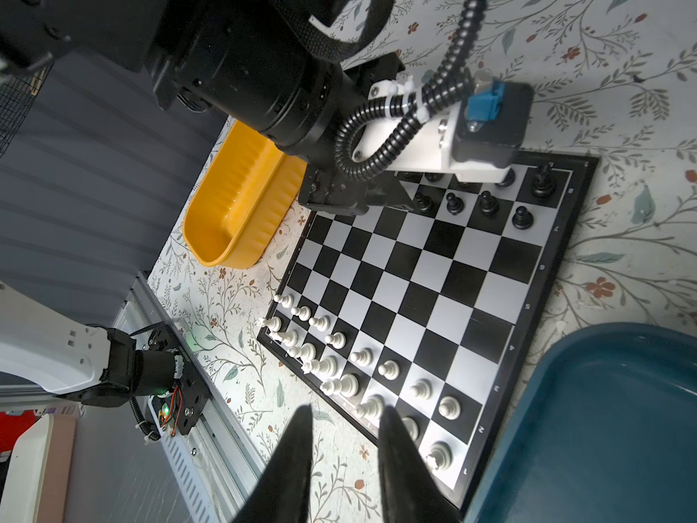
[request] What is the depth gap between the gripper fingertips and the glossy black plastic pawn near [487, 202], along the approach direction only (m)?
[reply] approx. 0.185 m
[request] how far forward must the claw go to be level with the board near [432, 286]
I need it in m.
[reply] approx. 0.173 m
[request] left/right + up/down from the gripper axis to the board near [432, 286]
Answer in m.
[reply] right 0.084 m, then down 0.062 m
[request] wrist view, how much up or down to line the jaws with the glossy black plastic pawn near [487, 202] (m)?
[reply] up 0.011 m
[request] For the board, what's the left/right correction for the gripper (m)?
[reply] right 0.084 m
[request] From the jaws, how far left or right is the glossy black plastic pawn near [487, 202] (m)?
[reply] right 0.126 m
